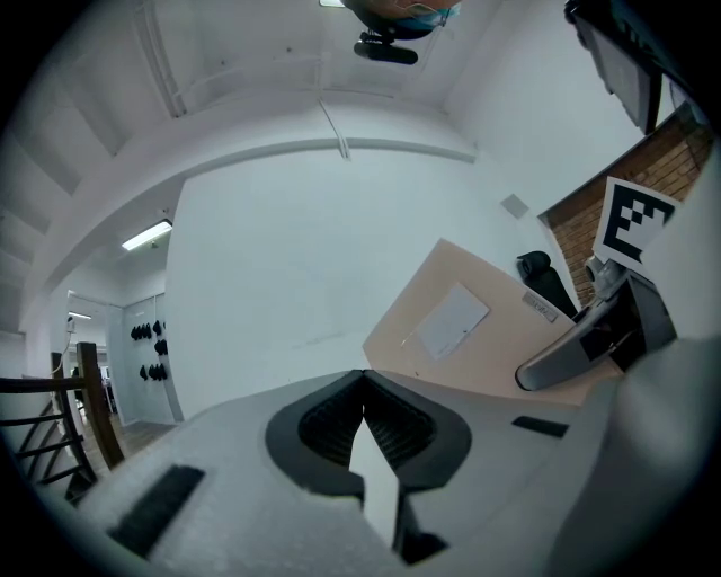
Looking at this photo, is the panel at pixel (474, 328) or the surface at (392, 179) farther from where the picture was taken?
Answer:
The surface at (392, 179).
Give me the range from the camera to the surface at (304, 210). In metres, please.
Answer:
0.758 metres.
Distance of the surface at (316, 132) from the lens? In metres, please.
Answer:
0.874 metres.
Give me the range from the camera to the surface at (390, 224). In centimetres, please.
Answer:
81.8 centimetres.
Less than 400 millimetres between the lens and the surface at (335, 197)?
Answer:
No.
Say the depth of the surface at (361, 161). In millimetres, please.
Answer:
926 millimetres.
